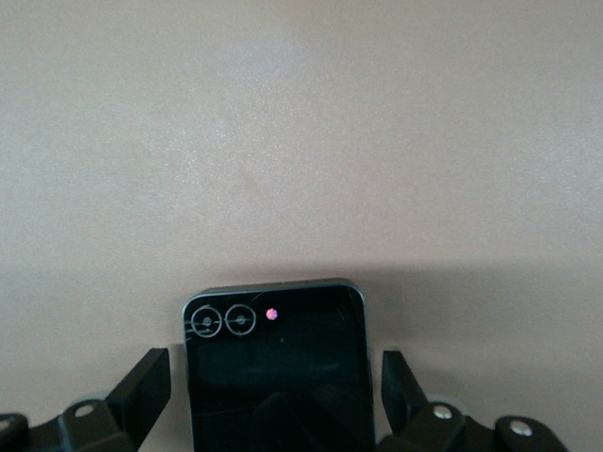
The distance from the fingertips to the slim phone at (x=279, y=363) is 0.8 in.
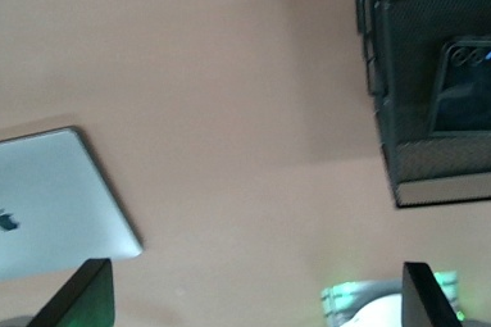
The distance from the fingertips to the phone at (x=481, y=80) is 11.5 in.
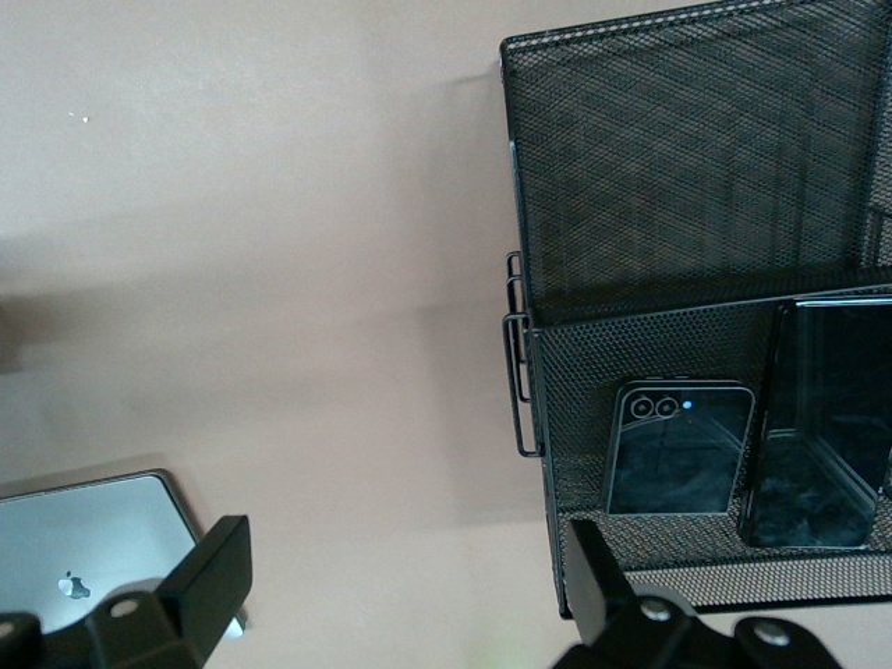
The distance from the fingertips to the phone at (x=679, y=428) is 7.4 in.
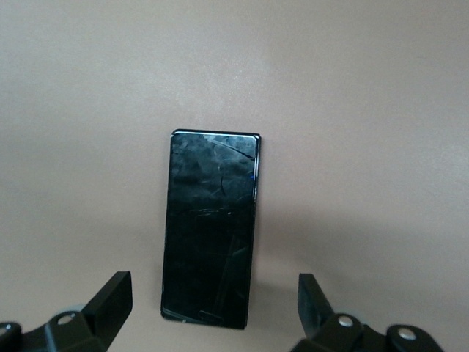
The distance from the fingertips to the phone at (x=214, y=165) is 3.7 in.
